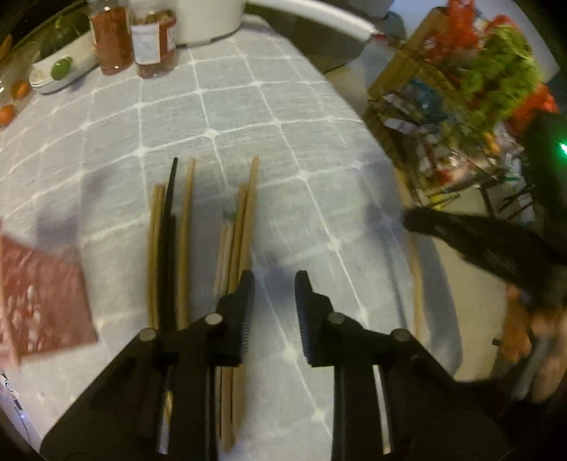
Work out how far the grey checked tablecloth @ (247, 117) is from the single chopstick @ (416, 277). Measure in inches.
10 inches.
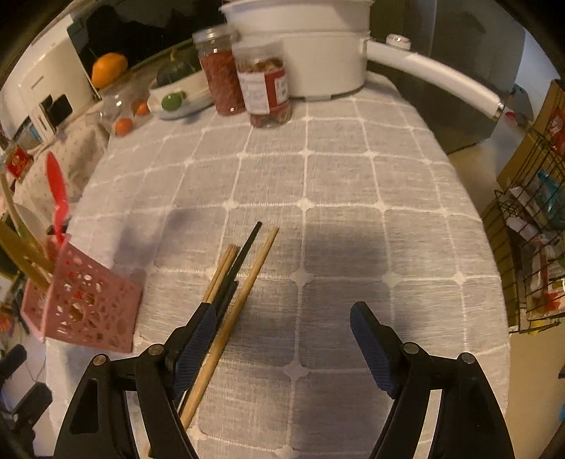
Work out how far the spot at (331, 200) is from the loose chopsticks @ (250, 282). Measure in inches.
4 inches.
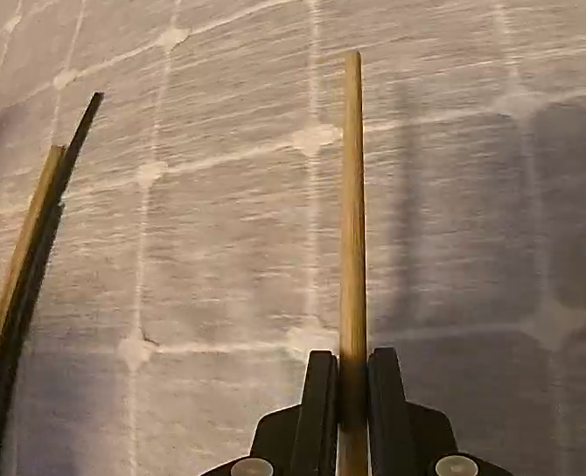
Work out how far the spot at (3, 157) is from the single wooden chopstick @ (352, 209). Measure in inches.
9 inches.
